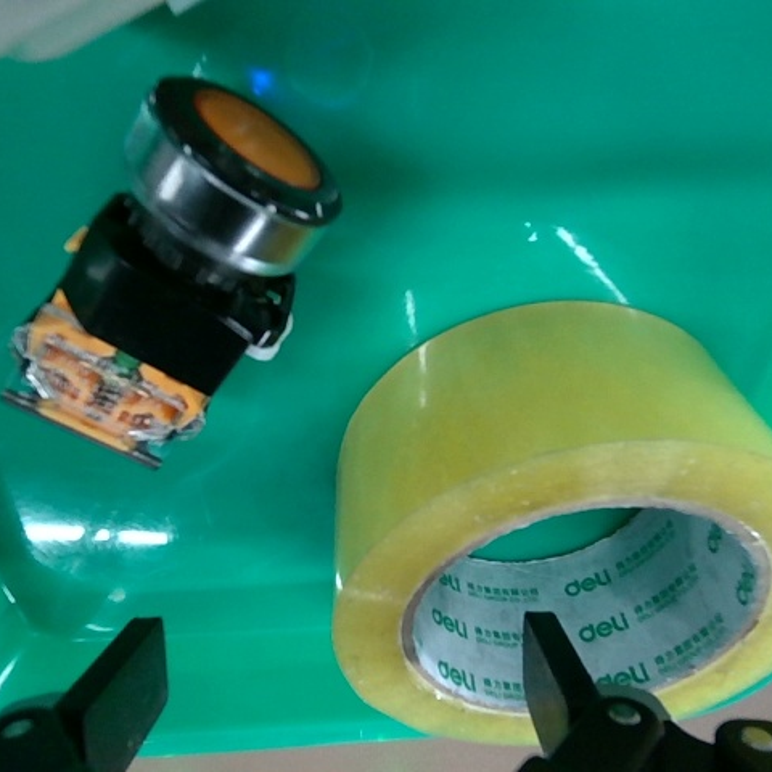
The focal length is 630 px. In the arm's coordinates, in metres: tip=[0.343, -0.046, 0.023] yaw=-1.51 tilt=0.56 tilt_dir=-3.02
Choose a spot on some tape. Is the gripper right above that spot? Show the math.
Tape: pixel (574, 467)
Where the gripper would land: (347, 628)
Offset right in the image ≈ 0.044 m
Offset up in the image ≈ 0.070 m
Image right, in the arm's axes = (cos(yaw), sin(yaw)) = (cos(-1.51), sin(-1.51)) = (0.061, -0.998)
Image up, in the arm's axes = (-sin(yaw), cos(yaw)) = (0.998, 0.061)
Move = offset right × image right + offset up × image up = 0.044 × (0.061, -0.998) + 0.070 × (0.998, 0.061) = (0.073, -0.040) m
Goal = tip + move = (0.343, -0.046) + (0.073, -0.040) = (0.416, -0.086) m
Length of the move = √(0.073² + (-0.040)²) = 0.083 m
Lined up (within 0.02 m)? 0.083 ≥ 0.02, so no
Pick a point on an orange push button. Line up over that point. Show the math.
Orange push button: pixel (213, 161)
Where the gripper would land: (347, 628)
Offset right in the image ≈ -0.013 m
Offset up in the image ≈ 0.122 m
Image right, in the arm's axes = (cos(yaw), sin(yaw)) = (cos(-1.51), sin(-1.51)) = (0.061, -0.998)
Image up, in the arm's axes = (-sin(yaw), cos(yaw)) = (0.998, 0.061)
Move = offset right × image right + offset up × image up = -0.013 × (0.061, -0.998) + 0.122 × (0.998, 0.061) = (0.121, 0.020) m
Goal = tip + move = (0.343, -0.046) + (0.121, 0.020) = (0.464, -0.026) m
Length of the move = √(0.121² + 0.020²) = 0.123 m
Already lined up (within 0.02 m)? 0.123 ≥ 0.02, so no
